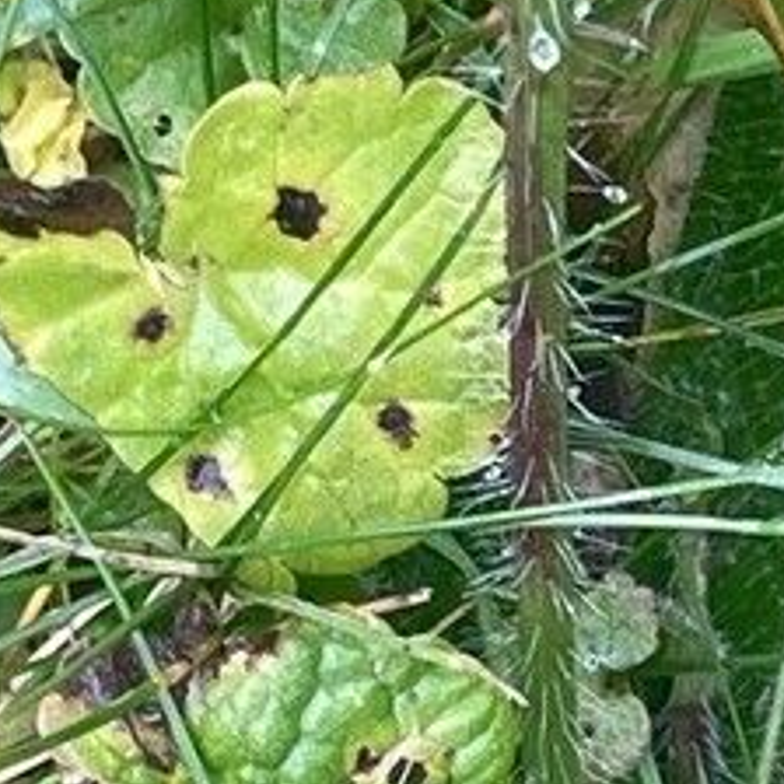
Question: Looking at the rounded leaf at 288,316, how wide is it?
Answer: Approximately 3.1 cm.

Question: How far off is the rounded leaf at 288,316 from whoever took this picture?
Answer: Approximately 28.1 cm.

